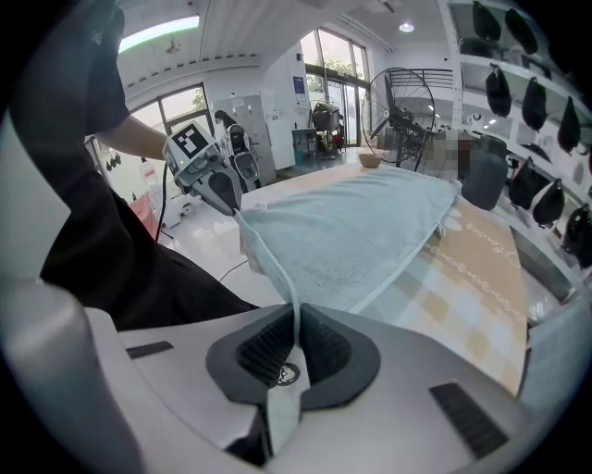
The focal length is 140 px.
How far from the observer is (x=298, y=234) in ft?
0.712

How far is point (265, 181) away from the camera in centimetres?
285.4

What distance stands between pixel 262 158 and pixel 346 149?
9.681 ft

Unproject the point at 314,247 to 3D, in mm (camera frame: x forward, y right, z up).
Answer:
(195, 22, -17)

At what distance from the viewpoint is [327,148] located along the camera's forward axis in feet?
11.146

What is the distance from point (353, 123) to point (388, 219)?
5.570m

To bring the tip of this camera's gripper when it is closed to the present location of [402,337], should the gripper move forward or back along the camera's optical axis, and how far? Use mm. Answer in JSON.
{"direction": "back", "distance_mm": 55}

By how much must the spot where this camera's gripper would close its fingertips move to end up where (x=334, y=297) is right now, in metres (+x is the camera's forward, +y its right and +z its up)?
(0.037, 0.046, -0.015)

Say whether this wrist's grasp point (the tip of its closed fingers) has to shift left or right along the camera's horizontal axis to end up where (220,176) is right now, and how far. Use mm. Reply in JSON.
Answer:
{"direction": "left", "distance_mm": 162}

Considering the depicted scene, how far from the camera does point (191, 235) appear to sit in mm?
1924

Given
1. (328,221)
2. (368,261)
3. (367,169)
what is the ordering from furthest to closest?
(367,169) > (328,221) > (368,261)

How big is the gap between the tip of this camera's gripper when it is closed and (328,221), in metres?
0.157

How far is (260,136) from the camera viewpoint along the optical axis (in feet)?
7.719

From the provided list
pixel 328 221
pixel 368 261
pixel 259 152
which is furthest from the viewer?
pixel 259 152

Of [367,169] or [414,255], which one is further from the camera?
[367,169]

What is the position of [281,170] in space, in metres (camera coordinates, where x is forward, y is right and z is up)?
(2.932, -0.388, 1.443)

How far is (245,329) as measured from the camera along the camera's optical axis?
0.227ft

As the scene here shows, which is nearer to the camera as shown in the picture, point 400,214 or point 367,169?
point 400,214

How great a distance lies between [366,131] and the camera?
409.0 centimetres

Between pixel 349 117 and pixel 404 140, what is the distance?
4323 mm

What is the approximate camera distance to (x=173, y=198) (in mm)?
2242

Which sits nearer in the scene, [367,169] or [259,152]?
[367,169]

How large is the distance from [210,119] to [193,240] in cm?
236.0

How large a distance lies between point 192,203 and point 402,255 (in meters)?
3.341

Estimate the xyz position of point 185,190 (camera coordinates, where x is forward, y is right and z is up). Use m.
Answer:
(0.228, -0.229, 0.091)

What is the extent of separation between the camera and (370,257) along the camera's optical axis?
0.175m

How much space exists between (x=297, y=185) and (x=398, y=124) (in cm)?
109.2
